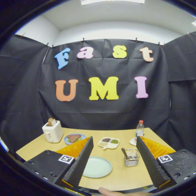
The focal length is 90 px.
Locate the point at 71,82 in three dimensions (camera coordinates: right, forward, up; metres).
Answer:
(-0.343, 1.066, 0.216)

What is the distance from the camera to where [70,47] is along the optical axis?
3.523 ft

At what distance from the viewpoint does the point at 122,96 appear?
1.016m

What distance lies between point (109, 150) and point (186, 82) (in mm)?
1079

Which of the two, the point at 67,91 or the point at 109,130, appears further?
the point at 67,91

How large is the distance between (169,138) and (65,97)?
1.472 meters

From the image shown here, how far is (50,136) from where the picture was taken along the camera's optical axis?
0.539 m

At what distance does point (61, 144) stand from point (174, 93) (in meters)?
1.332

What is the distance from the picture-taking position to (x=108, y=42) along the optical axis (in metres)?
1.030

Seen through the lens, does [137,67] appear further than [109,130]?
Yes

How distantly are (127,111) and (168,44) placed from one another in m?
1.361

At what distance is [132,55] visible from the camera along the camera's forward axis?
1.001 meters

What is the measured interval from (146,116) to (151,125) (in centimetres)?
15.5

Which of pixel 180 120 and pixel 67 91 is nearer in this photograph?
pixel 180 120

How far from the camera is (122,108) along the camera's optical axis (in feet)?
3.288

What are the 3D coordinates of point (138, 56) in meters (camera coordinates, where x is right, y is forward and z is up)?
(0.520, 0.988, 0.677)

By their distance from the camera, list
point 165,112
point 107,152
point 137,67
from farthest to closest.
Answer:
point 137,67 → point 165,112 → point 107,152

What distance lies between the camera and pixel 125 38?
1.013m

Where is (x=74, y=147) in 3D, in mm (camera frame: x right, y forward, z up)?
(-38, 102, -79)

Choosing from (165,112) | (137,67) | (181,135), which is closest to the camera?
(181,135)

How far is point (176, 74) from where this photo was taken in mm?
717

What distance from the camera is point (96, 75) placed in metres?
1.048

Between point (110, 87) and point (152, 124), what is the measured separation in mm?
754
